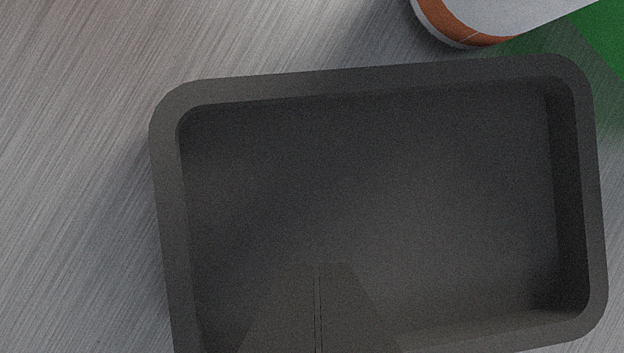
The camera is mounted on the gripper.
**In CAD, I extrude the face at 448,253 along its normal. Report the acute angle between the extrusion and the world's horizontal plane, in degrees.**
Roughly 90 deg.

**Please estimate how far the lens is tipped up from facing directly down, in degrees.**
Roughly 11 deg.

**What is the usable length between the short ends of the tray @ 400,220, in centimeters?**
Roughly 14.2 centimeters.

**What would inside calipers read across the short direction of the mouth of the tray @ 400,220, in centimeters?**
Roughly 9.0 centimeters.

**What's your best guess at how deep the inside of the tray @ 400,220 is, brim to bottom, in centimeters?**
Roughly 1.6 centimeters.

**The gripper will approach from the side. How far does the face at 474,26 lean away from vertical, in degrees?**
Roughly 0 deg.

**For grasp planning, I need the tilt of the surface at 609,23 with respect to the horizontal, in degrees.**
Roughly 90 deg.

